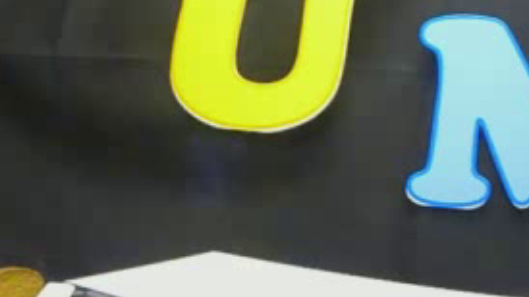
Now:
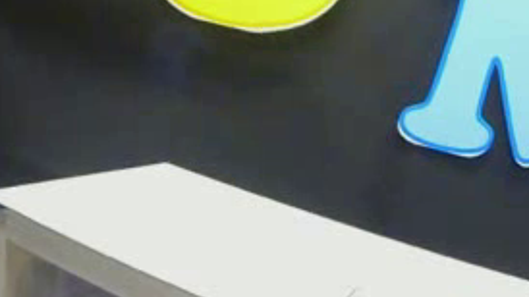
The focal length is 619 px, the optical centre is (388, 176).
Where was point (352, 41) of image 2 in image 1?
[355, 126]
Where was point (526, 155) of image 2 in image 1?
[521, 198]
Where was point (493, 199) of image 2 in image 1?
[500, 241]
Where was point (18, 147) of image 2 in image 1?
[86, 258]
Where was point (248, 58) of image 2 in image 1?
[271, 158]
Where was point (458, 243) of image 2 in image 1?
[473, 282]
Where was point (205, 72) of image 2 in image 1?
[238, 176]
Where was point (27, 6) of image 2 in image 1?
[72, 131]
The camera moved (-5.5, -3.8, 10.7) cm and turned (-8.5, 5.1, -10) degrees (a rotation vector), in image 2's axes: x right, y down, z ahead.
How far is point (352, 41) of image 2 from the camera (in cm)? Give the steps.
Same point in image 1: (355, 126)
Lens distortion: too large to triangulate
Depth by eye ≈ 76.6 cm
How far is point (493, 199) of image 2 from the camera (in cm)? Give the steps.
Same point in image 1: (500, 241)
Lens distortion: too large to triangulate
Depth by eye ≈ 75.0 cm
